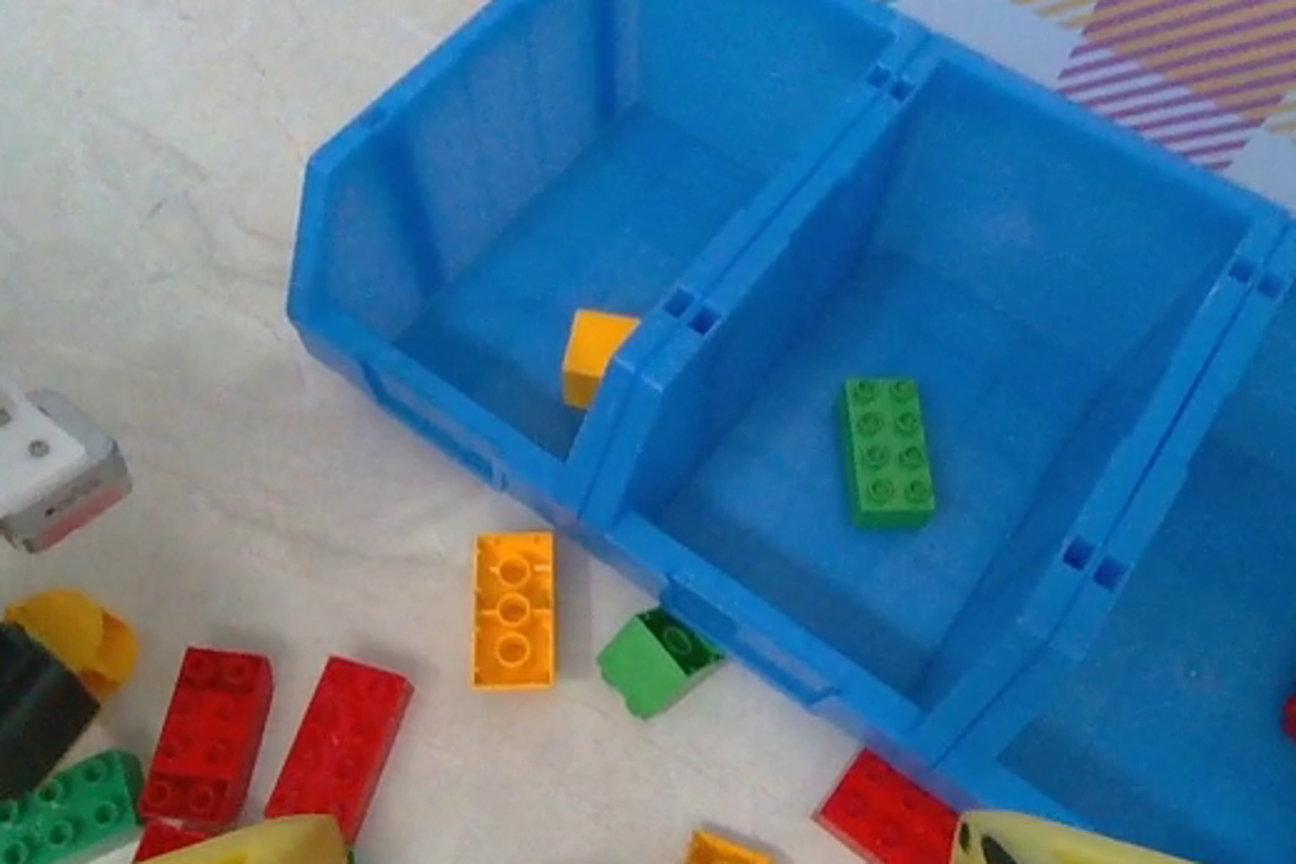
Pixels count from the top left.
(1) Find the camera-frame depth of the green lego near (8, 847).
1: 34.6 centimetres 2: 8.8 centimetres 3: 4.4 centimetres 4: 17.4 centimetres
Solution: 1
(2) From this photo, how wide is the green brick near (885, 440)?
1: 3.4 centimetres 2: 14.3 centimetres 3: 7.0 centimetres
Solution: 1
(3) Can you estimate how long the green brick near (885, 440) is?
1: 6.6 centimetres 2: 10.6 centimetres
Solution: 1
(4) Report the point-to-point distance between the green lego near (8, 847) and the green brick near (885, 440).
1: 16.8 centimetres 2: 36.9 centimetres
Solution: 2
